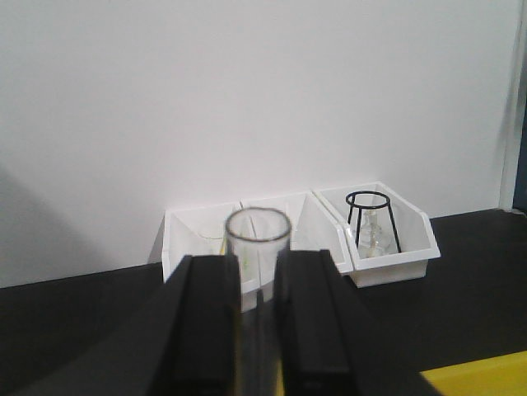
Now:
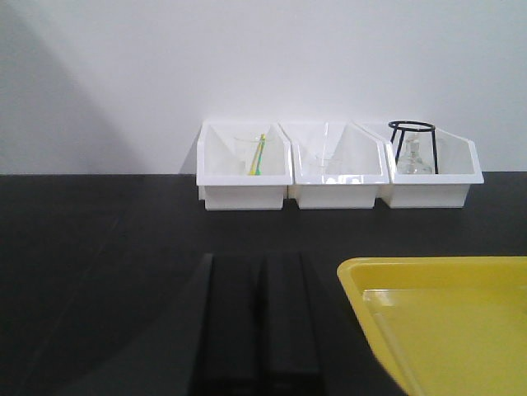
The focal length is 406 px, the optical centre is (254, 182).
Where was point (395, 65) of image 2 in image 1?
[346, 134]
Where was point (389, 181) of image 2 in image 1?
[353, 268]
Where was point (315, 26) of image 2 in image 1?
[265, 109]
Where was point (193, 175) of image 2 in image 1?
[161, 266]
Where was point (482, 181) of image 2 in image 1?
[438, 254]
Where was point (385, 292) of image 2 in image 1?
out of view
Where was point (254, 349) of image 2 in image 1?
on the gripper
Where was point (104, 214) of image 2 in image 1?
[76, 341]
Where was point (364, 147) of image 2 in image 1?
[325, 227]
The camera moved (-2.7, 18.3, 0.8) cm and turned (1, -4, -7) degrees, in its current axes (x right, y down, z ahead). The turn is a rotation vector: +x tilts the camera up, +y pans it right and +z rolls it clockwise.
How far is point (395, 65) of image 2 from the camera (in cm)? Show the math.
In image 1: (346, 134)
Lens distortion: small
Without the rotation = (346, 134) rotated by (-1, 4, 7) degrees = (381, 154)
Disparity in y = 154 − 65 = 89 px
Pixels from centre = 154 − 182 = -28 px
Depth = (focal length × move down − pixels from centre × move ahead) ÷ disparity = (406 × 18.3 − (-28) × 0.8) ÷ 89 = (7429.8 − (-22.4)) ÷ 89 = 7452.2 ÷ 89 = 83.7 cm
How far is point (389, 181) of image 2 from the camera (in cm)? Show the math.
In image 1: (353, 268)
Lens distortion: small
Without the rotation = (353, 268) rotated by (-1, 4, 7) degrees = (372, 291)
Disparity in y = 291 − 181 = 110 px
Pixels from centre = 291 − 182 = 109 px
Depth = (focal length × move down − pixels from centre × move ahead) ÷ disparity = (406 × 18.3 − 109 × 0.8) ÷ 110 = (7429.8 − 87.2) ÷ 110 = 7342.6 ÷ 110 = 66.8 cm
